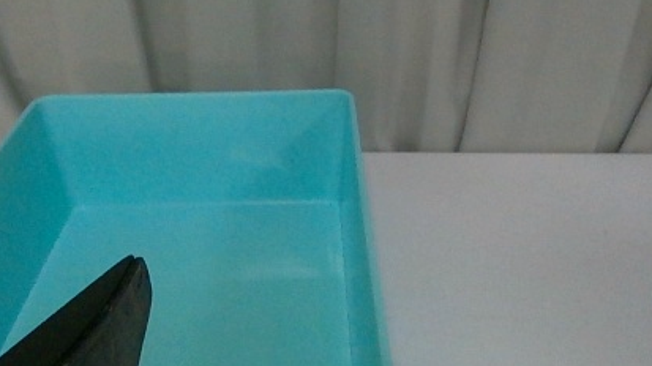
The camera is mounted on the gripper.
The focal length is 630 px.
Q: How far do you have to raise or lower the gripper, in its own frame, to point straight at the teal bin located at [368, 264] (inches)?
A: down by 6
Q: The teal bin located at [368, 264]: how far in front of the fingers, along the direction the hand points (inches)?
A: 6
